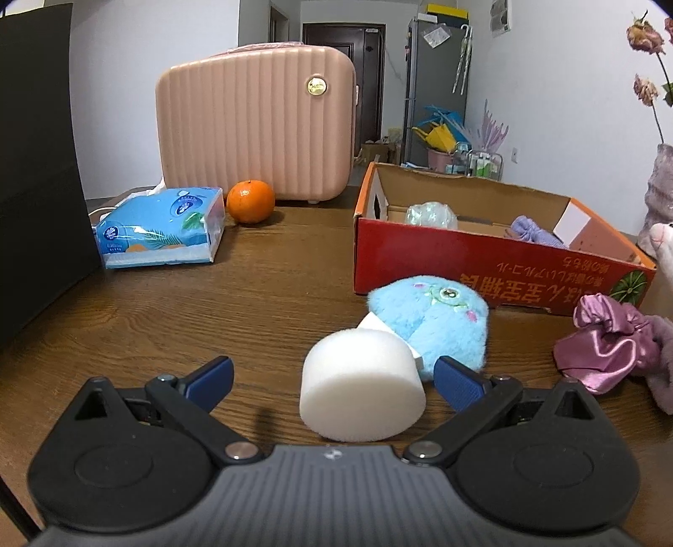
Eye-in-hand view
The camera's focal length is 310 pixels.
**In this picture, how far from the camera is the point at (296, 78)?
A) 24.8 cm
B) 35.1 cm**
B)

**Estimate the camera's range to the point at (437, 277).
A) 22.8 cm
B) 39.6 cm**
A)

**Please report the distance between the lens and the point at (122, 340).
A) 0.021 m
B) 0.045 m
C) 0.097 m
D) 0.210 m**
D)

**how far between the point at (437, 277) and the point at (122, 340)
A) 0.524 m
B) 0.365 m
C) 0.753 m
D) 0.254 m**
D)

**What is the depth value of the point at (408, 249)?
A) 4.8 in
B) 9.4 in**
B)

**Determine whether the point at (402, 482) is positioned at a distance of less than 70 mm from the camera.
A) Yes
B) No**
A)

